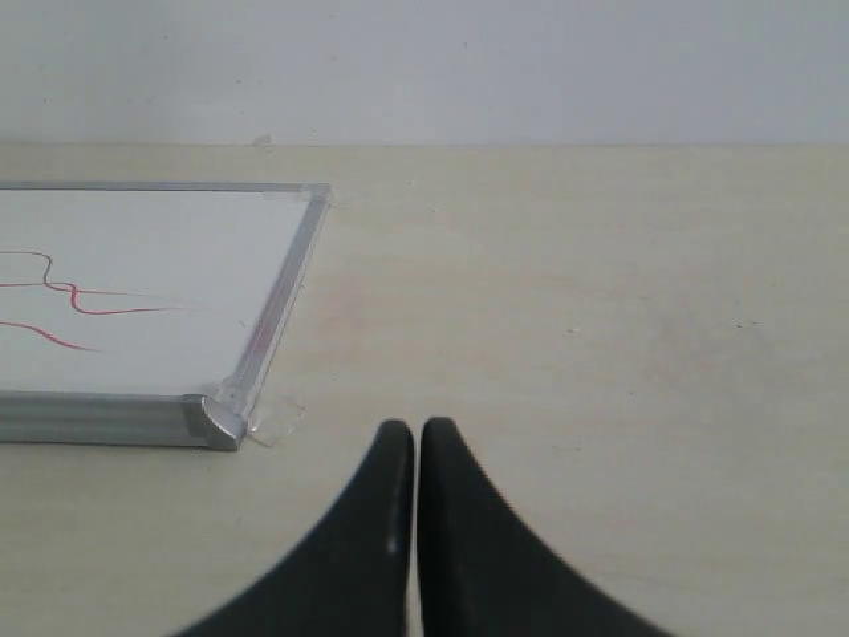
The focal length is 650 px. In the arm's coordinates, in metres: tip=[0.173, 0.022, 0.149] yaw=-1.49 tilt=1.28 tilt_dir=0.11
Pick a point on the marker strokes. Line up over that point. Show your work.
Marker strokes: pixel (76, 300)
Going straight down, the gripper lands: below the picture
Error right in the picture ~ -0.233 m
Error up in the picture ~ 0.264 m
Picture right, in the arm's axes = (cos(yaw), sin(yaw)) = (cos(-1.49), sin(-1.49)) = (0.081, -0.997)
Picture up, in the arm's axes = (-sin(yaw), cos(yaw)) = (0.997, 0.081)
Move = error right * picture right + error up * picture up = -0.233 * (0.081, -0.997) + 0.264 * (0.997, 0.081) = (0.244, 0.254) m
Target = tip + move = (0.173, 0.022) + (0.244, 0.254) = (0.417, 0.276) m
Distance to move = sqrt(0.244**2 + 0.254**2) = 0.352 m
Lined up before the move (within 0.02 m)? 0.352 >= 0.02, so no
